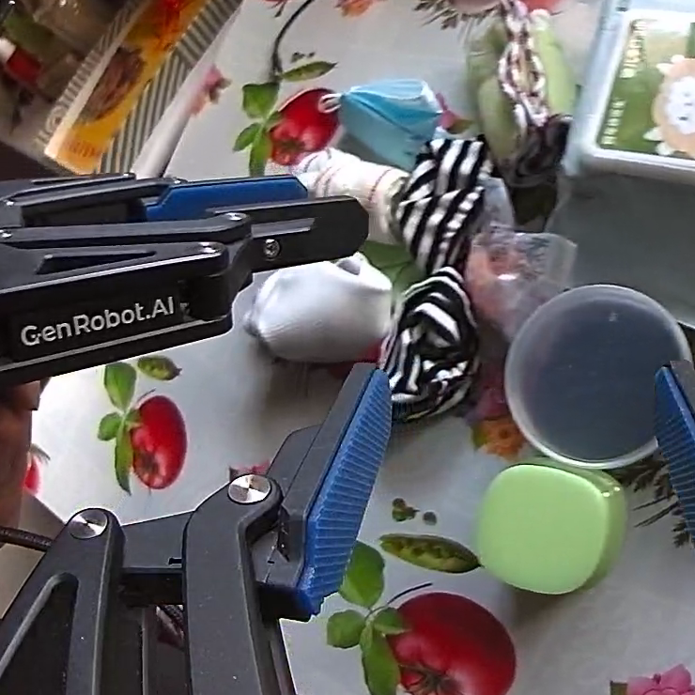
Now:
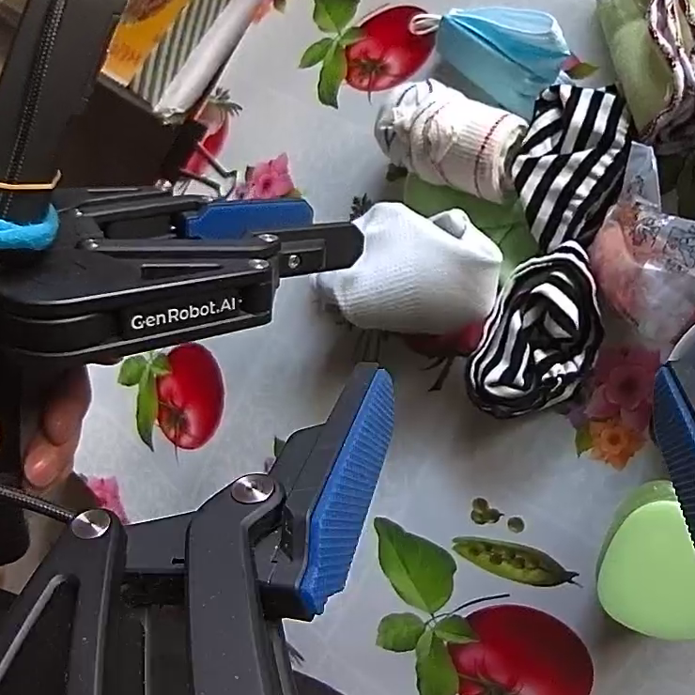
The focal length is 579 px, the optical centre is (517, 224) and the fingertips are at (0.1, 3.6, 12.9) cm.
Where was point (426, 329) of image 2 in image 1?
[338, 355]
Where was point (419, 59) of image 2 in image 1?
[329, 134]
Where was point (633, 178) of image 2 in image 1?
[490, 207]
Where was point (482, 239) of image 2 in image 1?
[375, 274]
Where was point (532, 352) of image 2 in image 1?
[422, 362]
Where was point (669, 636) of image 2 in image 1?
[568, 603]
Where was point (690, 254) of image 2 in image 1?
[538, 262]
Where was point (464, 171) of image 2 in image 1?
[360, 221]
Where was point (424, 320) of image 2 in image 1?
[333, 347]
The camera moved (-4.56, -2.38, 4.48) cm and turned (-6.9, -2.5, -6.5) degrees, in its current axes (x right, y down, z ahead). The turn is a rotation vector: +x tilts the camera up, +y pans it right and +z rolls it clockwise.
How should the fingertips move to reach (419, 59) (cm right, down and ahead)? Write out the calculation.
Match in image 1: (329, 134)
Lens distortion: too large to triangulate
Estimated depth: about 33.8 cm
Right of the camera: about -6.0 cm
Down from the camera: about -10.0 cm
From the fingertips = (right, down, depth) - fingertips = (-6.0, -10.0, 33.8) - (0.1, 3.6, 12.9) = (-6.1, -13.6, 20.9) cm
Between the fingers? no
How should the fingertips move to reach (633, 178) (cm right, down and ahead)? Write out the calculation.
Match in image 1: (490, 207)
Lens distortion: small
With the camera's turn undone = (490, 207) rotated by (6.9, 2.5, 6.5) degrees = (521, 135)
Parallax in x = 521 - 633 = -112 px
Pixels from centre = 521 - 517 = 4 px
Depth = (focal length * move right - pixels from centre * move ahead) / parallax = (579 * (-4.56) - 4 * 4.48) / (-112) = (-2640.24 - 17.92) / (-112) = -2658.16 / (-112) = 23.7 cm
Right of the camera = (x - centre x) * depth / focal length = (633 - 517) * 23.7 / 579 = 4.7 cm
Down from the camera = (y - centre y) * depth / focal length = (178 - 224) * 23.7 / 579 = -1.9 cm
From the fingertips = (right, down, depth) - fingertips = (4.7, -1.9, 23.7) - (0.1, 3.6, 12.9) = (4.6, -5.5, 10.8) cm
Between the fingers? no
